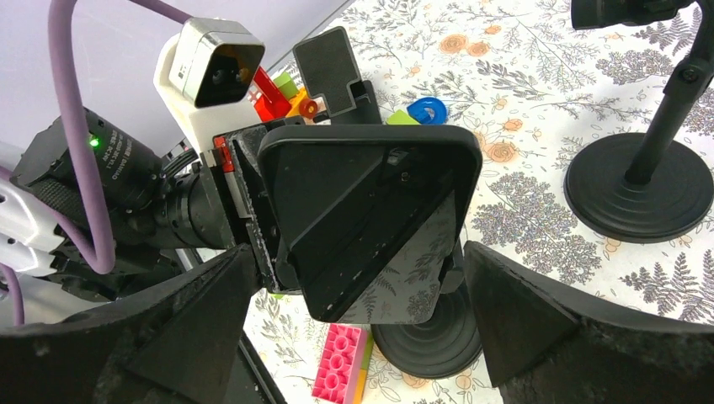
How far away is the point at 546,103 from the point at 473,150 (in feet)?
1.21

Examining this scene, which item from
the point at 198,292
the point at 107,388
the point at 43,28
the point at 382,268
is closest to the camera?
the point at 107,388

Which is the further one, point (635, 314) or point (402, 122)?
point (402, 122)

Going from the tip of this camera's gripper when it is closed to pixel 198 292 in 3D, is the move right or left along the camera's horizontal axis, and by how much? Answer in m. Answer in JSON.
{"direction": "left", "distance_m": 0.043}

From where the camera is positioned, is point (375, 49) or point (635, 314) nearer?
point (635, 314)

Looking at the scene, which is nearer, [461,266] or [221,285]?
[221,285]

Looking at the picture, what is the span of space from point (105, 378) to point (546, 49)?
53.1 centimetres

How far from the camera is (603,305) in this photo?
82mm

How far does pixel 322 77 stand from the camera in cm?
43.1

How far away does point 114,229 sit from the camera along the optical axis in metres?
0.24

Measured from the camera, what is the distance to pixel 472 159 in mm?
114

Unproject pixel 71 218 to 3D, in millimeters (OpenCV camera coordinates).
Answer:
(-176, 7, 219)

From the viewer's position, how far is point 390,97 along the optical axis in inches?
20.02

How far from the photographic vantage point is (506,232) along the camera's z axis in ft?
1.19

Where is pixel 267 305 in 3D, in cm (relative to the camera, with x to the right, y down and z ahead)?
(-10.7, 11.5, 41.8)

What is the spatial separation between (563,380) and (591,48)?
0.48 m

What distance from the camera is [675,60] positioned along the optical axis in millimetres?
388

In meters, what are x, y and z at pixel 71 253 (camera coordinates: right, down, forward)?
(-0.227, 0.037, 0.283)

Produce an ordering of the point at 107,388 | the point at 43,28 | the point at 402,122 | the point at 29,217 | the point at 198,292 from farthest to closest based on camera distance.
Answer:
1. the point at 43,28
2. the point at 402,122
3. the point at 29,217
4. the point at 198,292
5. the point at 107,388

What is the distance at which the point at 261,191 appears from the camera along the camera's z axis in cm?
20.9

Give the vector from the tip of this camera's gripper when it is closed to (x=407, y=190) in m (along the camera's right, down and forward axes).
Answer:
(0.017, -0.024, -0.025)

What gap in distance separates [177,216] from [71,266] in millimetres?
186

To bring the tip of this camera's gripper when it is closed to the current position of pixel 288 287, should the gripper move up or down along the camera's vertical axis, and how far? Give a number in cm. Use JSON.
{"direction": "down", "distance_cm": 2.8}

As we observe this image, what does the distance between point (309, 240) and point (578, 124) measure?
1.217 feet

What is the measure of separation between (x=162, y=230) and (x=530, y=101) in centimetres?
40.5

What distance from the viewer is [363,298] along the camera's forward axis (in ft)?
0.56

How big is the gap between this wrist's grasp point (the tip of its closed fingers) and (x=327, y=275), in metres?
0.02
